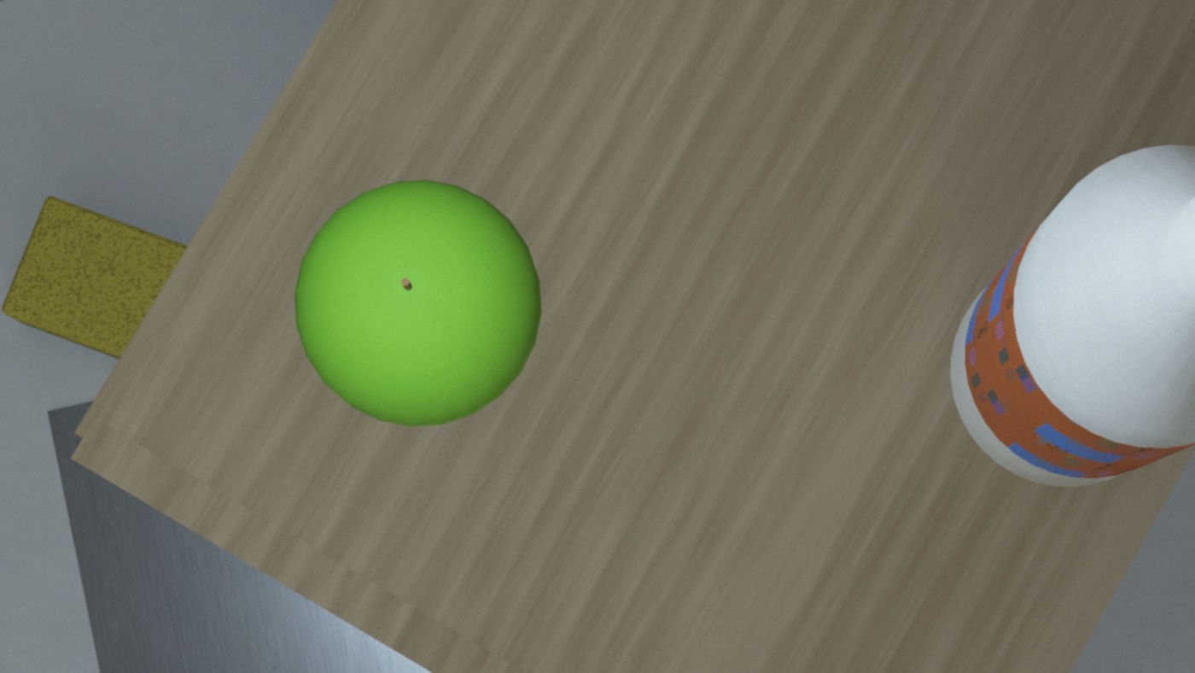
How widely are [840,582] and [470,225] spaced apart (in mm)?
171

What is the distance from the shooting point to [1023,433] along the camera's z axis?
772mm

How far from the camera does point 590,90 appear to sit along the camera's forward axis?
2.856 feet

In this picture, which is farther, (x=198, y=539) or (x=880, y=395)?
(x=198, y=539)

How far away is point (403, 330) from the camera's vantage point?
790 mm

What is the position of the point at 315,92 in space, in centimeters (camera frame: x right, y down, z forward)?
(-9.5, -8.2, 87.2)

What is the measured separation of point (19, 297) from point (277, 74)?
0.579 feet

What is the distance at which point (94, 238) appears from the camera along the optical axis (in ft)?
4.28

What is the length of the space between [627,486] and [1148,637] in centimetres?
53.3

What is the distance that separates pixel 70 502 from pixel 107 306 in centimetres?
10.5

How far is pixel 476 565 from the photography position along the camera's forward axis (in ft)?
2.79

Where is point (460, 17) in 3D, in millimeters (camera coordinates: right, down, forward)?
(-46, -107, 874)

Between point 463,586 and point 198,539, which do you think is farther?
point 198,539

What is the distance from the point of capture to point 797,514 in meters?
0.85

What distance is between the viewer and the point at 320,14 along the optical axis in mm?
1353

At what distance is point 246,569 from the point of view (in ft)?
4.32

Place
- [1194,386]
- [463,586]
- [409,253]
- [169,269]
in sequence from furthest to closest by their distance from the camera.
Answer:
1. [169,269]
2. [463,586]
3. [409,253]
4. [1194,386]

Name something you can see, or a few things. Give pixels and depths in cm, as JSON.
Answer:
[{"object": "sponge", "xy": [89, 277], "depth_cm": 130.1}]
